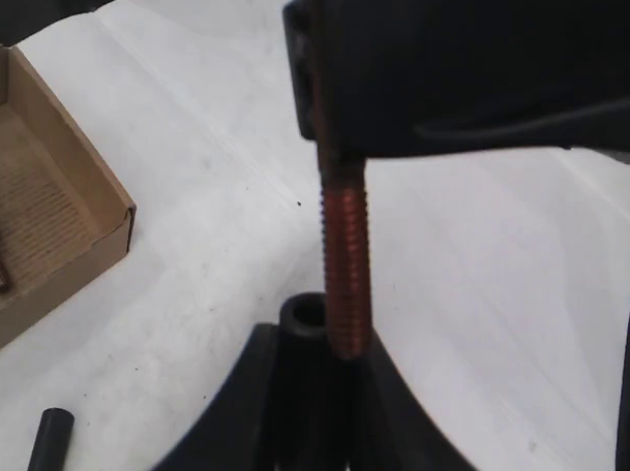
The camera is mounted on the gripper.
Q: How far does the camera sit from the spot at pixel <234, 49> in millimeters? Answer in JSON.
A: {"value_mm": 460}
Q: How far do you reckon the spot at pixel <607, 32> is from the spot at pixel <170, 184> in millimeters? Answer in JSON.
A: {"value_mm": 315}
Q: What is the distance between the camera and the spot at pixel <607, 32> in millimeters? Answer in JSON.
A: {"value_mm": 78}
Q: Distance from the spot at pixel <251, 223> to the spot at pixel <40, 315> in millimeters? Answer in JSON.
A: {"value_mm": 143}
Q: Estimate the camera's range to the spot at pixel <251, 223>. (in millimeters) Answer in JSON.
A: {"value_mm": 362}
Q: What's the camera depth reading for the spot at pixel <355, 189> in millimeters? Answer in JSON.
A: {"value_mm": 80}
Q: what is distance of the spot at pixel <170, 184> to the camera
(in millimeters) Answer in JSON.
A: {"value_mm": 358}
